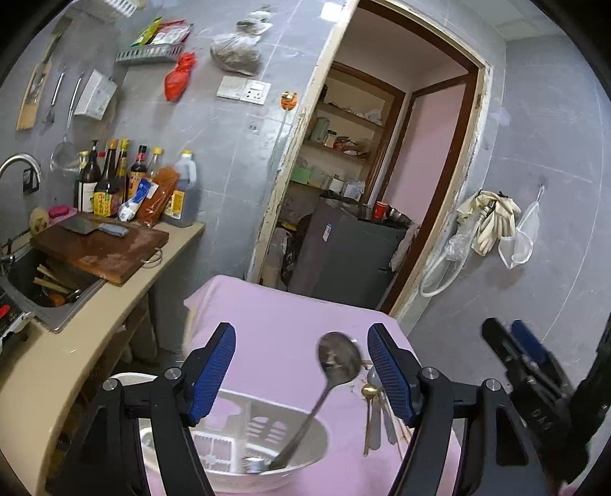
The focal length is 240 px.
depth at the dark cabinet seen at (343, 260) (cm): 133.3
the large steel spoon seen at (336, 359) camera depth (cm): 17.2
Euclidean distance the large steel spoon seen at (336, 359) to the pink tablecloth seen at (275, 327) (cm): 29.4
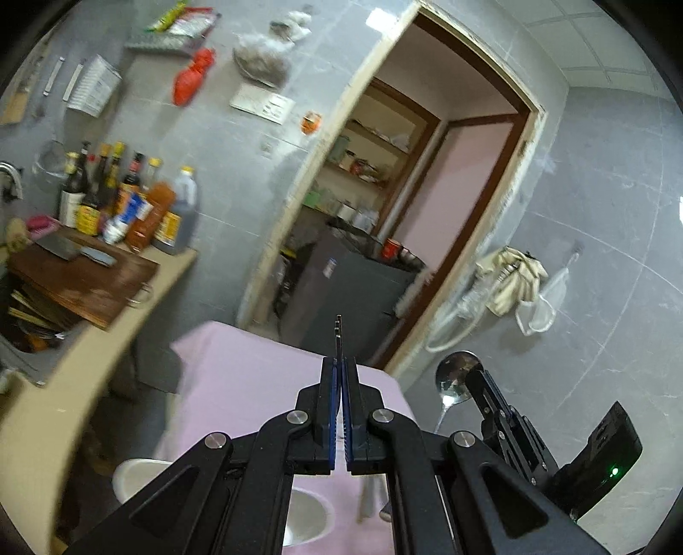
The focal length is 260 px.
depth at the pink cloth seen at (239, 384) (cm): 42.5
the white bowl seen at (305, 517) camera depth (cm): 19.5
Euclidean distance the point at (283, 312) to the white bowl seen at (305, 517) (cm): 175.7
